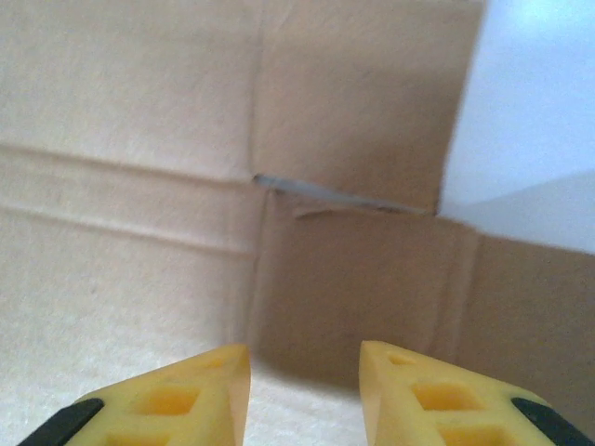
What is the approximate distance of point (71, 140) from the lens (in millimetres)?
114

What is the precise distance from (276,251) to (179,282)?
0.104 feet

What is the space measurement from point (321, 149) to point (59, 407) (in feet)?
0.391

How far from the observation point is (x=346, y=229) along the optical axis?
104 mm

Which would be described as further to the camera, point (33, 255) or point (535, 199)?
point (33, 255)

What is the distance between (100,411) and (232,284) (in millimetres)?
53

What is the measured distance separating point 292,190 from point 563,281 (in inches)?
3.06

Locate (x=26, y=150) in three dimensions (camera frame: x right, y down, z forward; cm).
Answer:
(-8.6, -2.5, 11.6)

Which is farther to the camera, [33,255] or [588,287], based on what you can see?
[33,255]

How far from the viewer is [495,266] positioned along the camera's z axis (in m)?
0.100

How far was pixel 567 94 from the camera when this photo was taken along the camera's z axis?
0.312ft

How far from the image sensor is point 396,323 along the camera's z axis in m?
0.104

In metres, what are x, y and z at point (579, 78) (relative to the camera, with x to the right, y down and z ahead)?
(0.073, -0.039, 0.094)

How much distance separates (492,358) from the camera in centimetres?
10.1

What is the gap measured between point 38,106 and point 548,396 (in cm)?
17.3

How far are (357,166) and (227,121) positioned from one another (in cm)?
4.0

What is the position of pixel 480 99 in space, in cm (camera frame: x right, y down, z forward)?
(4.9, -3.4, 9.8)

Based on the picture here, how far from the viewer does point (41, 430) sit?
55 mm

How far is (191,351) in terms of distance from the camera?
11.3cm

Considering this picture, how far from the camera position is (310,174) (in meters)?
0.105
